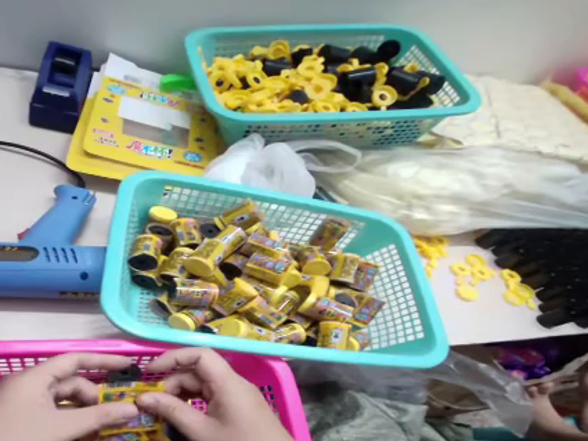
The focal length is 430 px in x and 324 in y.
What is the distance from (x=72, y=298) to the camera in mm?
372

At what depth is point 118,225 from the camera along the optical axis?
405 millimetres

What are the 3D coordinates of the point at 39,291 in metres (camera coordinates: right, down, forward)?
(-0.231, 0.078, 0.357)

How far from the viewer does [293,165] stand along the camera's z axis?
1.984ft

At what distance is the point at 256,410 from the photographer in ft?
0.781

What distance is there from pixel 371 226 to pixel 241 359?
12.02 inches

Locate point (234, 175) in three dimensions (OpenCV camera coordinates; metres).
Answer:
(-0.073, -0.069, 0.561)

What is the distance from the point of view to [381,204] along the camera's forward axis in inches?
27.37

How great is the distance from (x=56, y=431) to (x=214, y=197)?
382 millimetres

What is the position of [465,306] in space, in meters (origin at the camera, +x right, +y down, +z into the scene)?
(0.242, 0.168, 0.691)

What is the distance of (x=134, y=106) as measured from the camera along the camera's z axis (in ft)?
2.069

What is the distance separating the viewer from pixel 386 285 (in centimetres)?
56.3

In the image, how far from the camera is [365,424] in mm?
614

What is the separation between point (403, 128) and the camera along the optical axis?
710mm
